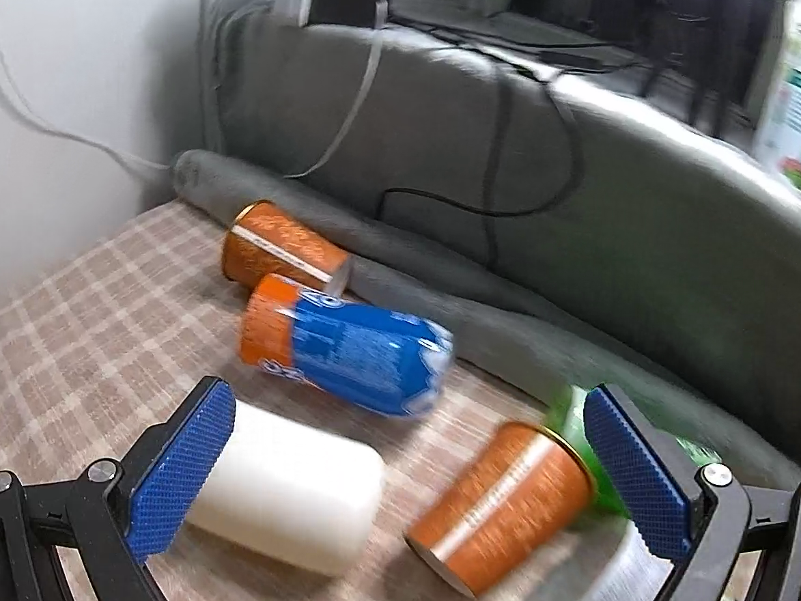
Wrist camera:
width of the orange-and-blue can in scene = 6 cm.
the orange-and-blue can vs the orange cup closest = The orange cup.
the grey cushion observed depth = 23 cm.
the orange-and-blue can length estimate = 12 cm.
